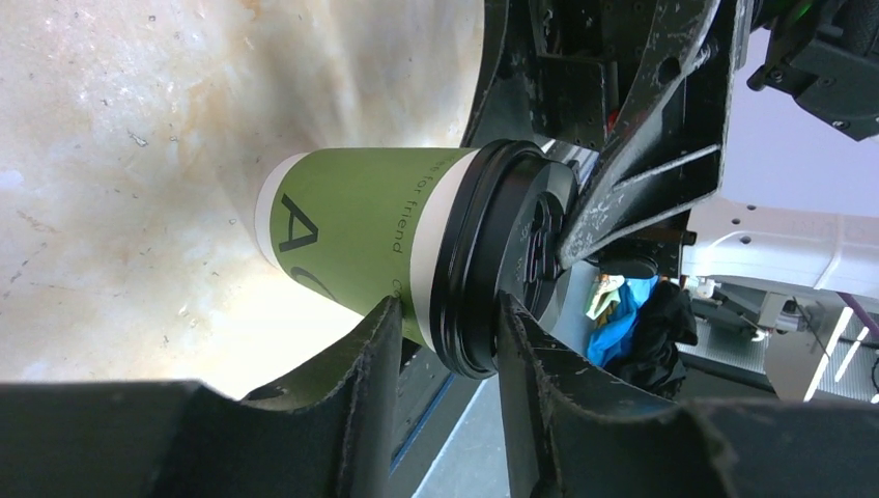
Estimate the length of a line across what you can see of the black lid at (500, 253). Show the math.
True span: about 8.0 cm
Edge pixels: (473, 377), (525, 142)
Span in pixels = sqrt((525 - 473)^2 + (377 - 142)^2) = 241 px
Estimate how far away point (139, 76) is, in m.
0.148
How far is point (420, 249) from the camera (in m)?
0.137
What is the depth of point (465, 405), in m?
0.421
